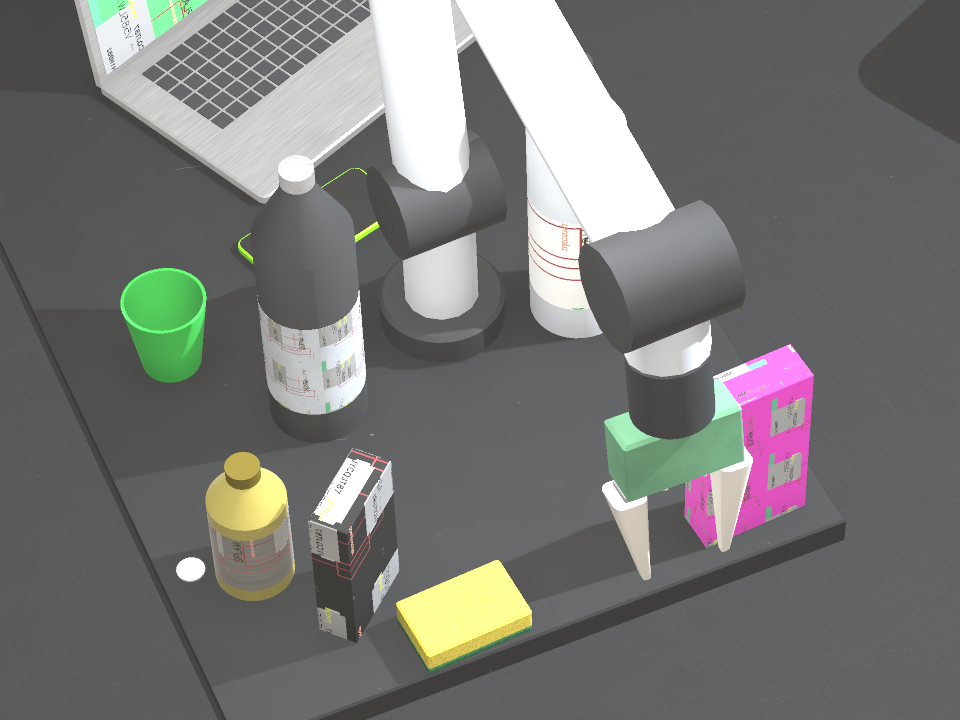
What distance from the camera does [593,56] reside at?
4725mm

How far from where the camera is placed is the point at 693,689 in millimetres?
4075

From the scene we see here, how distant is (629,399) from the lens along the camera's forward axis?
9.008ft

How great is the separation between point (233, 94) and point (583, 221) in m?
0.825

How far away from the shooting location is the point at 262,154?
11.112ft

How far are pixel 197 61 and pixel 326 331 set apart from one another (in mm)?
503

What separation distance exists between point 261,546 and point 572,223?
0.400 m

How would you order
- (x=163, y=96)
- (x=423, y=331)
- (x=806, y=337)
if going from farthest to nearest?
(x=806, y=337), (x=163, y=96), (x=423, y=331)

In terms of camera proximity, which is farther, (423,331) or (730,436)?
(423,331)

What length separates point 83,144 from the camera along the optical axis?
11.215ft

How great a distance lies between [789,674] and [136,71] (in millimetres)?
1125

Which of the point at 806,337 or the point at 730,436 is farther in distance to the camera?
the point at 806,337

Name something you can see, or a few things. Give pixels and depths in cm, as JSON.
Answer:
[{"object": "cup", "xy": [166, 322], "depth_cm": 324.3}, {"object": "box", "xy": [354, 545], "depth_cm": 294.6}]

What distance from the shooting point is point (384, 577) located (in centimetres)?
305.0

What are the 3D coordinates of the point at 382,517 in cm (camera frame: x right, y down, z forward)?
(-8.2, 13.2, 299.2)

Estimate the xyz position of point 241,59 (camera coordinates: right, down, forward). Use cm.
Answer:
(-23.1, -29.1, 346.7)

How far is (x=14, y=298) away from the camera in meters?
4.482

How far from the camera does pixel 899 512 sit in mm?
4229
